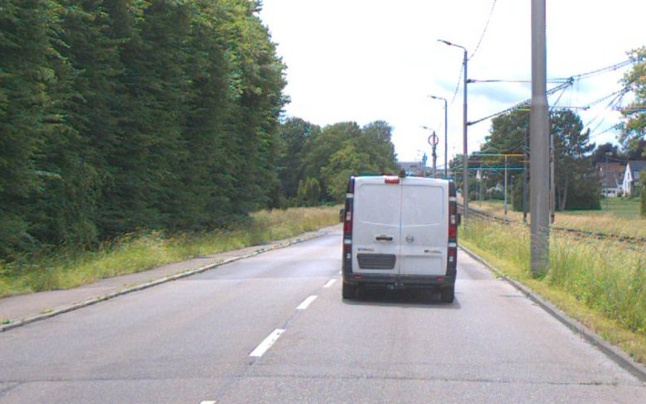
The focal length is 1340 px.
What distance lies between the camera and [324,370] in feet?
40.8

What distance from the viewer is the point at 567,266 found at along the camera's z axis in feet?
78.9

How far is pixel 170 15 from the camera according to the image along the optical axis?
4427cm

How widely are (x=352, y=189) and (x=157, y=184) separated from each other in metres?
29.4

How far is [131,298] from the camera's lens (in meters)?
24.2

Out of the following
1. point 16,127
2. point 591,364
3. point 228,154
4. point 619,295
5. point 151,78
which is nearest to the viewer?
point 591,364

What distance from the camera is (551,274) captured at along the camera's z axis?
25426 mm

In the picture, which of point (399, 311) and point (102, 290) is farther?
point (102, 290)

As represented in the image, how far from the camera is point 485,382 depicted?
11773mm

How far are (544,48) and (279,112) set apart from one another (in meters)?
46.9

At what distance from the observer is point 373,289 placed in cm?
2091

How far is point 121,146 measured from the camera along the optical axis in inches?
1738

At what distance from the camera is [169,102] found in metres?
48.3

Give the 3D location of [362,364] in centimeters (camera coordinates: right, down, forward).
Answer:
(38, 149, 1286)

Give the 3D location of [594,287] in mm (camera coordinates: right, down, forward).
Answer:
(4140, 1241, 20142)

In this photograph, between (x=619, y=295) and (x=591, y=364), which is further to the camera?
(x=619, y=295)

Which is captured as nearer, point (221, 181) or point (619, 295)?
point (619, 295)

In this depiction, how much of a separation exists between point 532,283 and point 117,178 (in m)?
20.8

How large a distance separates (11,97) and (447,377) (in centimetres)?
2102

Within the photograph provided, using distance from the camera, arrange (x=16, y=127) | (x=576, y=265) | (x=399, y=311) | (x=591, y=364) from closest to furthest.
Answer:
(x=591, y=364) < (x=399, y=311) < (x=576, y=265) < (x=16, y=127)

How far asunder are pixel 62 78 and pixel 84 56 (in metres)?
2.25

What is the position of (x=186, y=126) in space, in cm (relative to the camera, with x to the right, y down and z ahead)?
(-556, -294, 5529)

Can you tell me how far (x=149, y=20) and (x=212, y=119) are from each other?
14.3 metres
